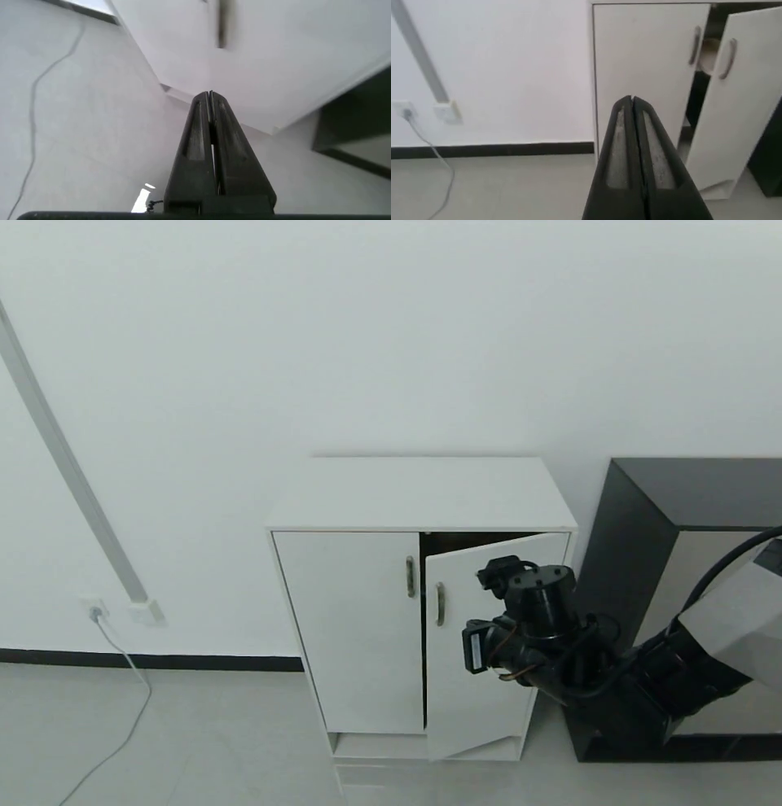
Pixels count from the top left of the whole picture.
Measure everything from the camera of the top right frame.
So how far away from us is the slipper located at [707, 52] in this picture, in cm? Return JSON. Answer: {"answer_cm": 70.8}
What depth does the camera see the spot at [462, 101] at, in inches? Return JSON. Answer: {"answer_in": 40.3}
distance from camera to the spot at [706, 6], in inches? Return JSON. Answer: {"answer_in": 20.6}
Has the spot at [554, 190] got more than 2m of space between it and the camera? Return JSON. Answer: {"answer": false}
